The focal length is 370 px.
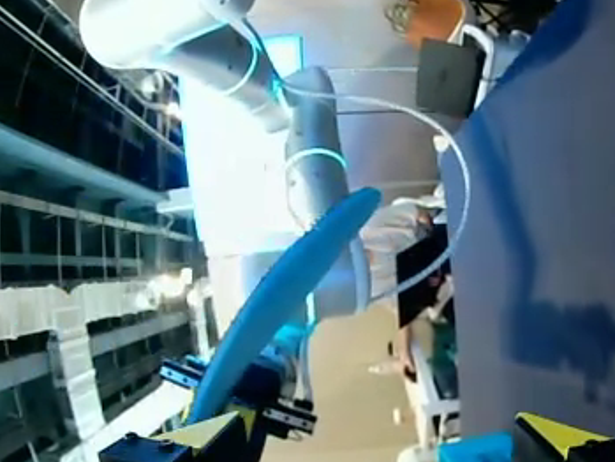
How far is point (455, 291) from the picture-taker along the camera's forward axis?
885 mm

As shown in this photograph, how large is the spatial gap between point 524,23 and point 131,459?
7.173 feet

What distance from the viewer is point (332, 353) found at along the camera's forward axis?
232.8 centimetres

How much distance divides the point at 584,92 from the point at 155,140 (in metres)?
6.726

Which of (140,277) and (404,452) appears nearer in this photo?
(404,452)

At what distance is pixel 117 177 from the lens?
474.0 cm

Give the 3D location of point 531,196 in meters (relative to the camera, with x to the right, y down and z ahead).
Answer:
(0.329, -0.060, 0.485)

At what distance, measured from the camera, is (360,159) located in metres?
2.075

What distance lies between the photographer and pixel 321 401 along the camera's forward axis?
2.368 m

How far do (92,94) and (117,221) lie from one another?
1.986 meters

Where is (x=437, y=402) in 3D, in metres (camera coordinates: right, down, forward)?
(0.545, 0.738, 1.410)

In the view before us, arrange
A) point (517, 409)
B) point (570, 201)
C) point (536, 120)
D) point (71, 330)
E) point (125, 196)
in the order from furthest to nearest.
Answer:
point (125, 196) > point (71, 330) > point (517, 409) > point (536, 120) > point (570, 201)

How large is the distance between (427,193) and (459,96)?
0.757m

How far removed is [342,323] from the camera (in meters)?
2.302

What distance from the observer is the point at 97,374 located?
4.306 m

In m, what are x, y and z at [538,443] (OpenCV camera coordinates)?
(0.056, 0.053, 0.069)

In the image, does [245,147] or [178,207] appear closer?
[245,147]

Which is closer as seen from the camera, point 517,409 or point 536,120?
point 536,120

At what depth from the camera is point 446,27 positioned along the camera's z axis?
1462mm

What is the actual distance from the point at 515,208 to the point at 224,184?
1668 mm

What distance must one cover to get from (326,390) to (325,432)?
14.36 inches

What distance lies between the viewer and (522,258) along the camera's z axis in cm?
52.0

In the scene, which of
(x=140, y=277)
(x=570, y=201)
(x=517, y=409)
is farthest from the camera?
(x=140, y=277)
